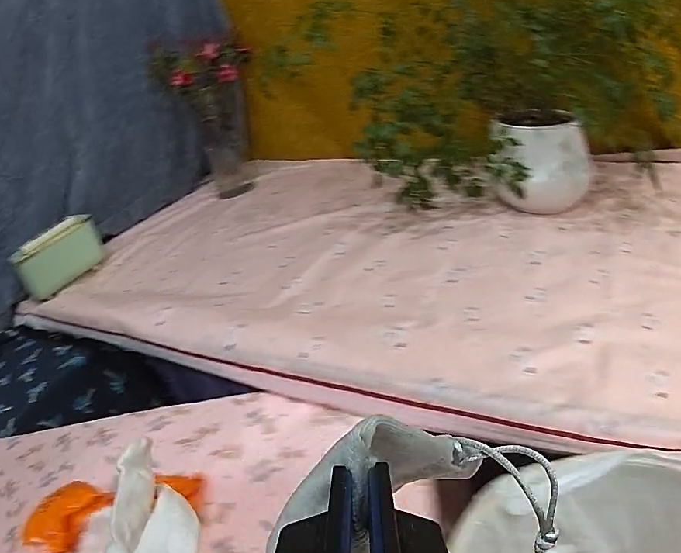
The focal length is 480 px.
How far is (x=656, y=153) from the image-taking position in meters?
0.73

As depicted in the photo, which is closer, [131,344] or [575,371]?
[575,371]

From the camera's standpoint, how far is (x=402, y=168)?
63.6cm

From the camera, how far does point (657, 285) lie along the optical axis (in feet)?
1.48

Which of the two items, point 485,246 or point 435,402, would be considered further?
point 485,246

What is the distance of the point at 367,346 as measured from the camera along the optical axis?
46.0cm

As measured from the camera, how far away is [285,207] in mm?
947

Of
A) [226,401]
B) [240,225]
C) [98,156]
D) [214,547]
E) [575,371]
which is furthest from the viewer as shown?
[98,156]

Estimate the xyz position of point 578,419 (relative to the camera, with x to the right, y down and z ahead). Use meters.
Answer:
(0.182, 0.104, 0.323)

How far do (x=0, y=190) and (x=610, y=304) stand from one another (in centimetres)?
114.3

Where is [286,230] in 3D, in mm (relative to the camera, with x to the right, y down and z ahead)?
(-92, -80, 827)

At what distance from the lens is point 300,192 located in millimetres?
1018

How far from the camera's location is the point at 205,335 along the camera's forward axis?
556mm

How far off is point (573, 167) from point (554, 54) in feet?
0.56

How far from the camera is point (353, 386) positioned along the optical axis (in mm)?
433

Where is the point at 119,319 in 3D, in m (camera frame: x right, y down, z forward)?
(-0.331, 0.054, 0.664)

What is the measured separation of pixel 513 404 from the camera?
355mm

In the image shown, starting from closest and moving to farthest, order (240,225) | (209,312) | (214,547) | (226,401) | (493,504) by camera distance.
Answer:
(493,504), (214,547), (226,401), (209,312), (240,225)

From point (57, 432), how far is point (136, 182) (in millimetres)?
777

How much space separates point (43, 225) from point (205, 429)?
80.6 cm

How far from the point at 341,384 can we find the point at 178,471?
7.23 inches

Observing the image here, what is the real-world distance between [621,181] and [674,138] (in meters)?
0.15

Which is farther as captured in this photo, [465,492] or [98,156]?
[98,156]
